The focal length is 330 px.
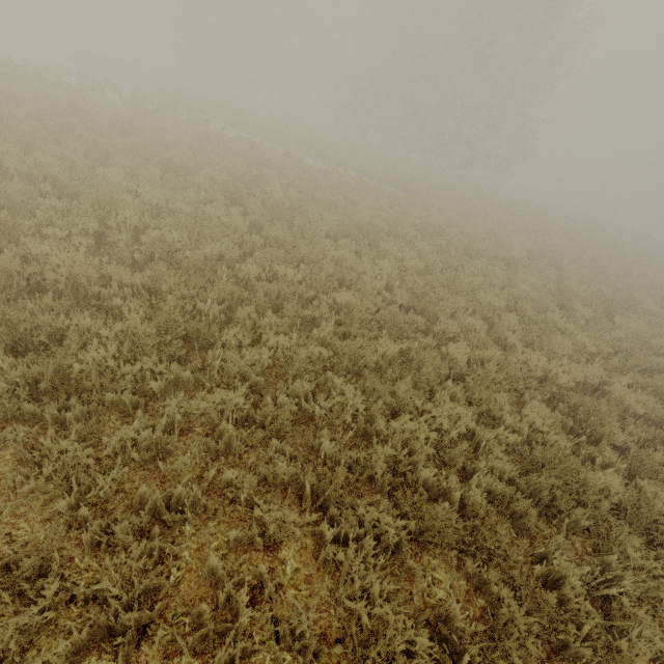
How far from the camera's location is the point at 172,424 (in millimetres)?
3756

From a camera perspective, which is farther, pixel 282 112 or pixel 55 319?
pixel 282 112

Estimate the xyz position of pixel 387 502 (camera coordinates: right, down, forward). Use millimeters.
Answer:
(631, 1939, 3771)

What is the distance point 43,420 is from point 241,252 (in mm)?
4509

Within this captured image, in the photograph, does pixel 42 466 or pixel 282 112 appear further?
pixel 282 112

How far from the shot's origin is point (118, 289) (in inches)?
196

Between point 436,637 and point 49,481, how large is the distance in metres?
3.71

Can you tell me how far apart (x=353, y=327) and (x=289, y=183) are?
921 centimetres

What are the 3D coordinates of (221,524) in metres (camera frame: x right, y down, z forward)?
(-1.04, 1.81, 3.13)

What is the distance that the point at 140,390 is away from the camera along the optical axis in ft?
13.1

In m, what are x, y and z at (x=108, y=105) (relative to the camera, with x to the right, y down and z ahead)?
(-11.00, -11.15, 16.33)

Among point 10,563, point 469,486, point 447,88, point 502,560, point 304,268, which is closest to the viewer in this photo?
point 10,563

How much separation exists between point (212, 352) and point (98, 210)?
419 cm

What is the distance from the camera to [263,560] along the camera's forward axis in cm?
299

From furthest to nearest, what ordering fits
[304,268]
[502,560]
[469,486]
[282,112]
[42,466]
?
[282,112] → [304,268] → [469,486] → [502,560] → [42,466]

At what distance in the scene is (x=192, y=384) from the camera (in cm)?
422

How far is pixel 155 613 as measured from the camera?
2.35 metres

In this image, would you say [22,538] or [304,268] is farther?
[304,268]
